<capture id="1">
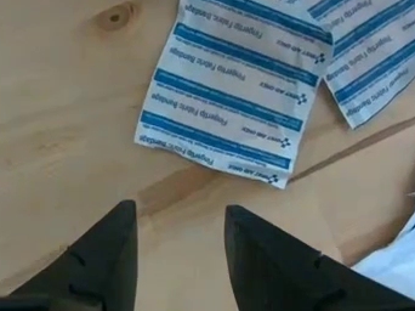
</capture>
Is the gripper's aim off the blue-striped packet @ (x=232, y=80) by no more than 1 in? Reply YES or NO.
NO
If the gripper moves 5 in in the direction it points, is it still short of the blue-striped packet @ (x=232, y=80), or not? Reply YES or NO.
NO
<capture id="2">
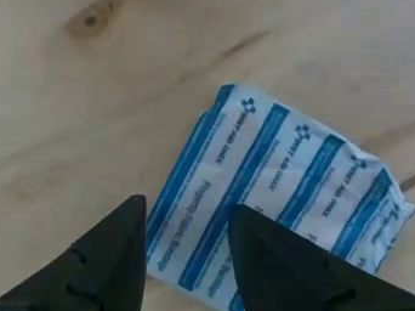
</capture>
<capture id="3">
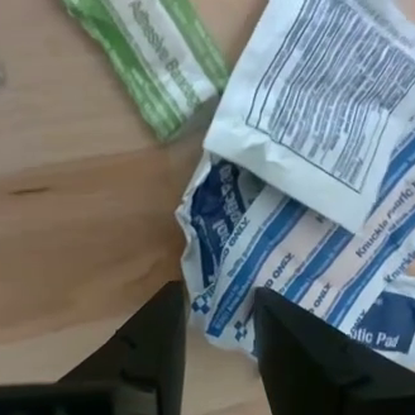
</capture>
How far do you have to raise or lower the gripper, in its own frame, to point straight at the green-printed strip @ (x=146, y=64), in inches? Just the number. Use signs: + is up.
2.3
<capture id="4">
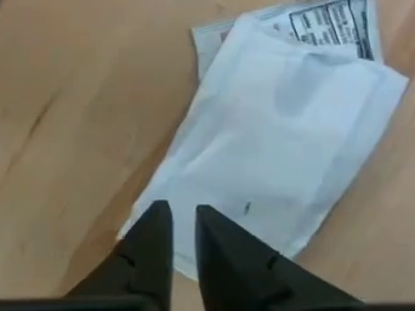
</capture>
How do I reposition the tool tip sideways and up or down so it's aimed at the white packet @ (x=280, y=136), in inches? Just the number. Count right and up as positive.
[1.3, 0.6]
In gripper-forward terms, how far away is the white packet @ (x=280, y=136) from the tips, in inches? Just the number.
1.1
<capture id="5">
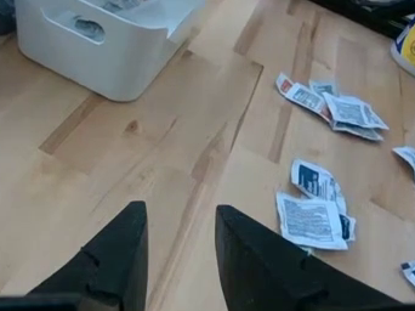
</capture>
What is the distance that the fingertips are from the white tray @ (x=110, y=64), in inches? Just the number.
10.1
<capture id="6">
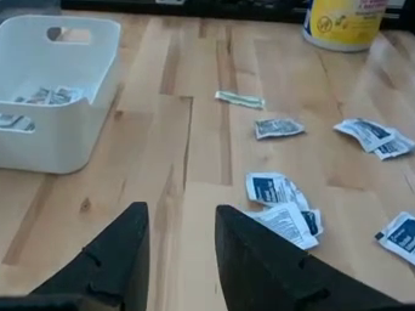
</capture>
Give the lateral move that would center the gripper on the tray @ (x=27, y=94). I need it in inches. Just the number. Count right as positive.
-6.6
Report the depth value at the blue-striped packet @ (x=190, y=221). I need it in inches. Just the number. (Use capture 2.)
4.4
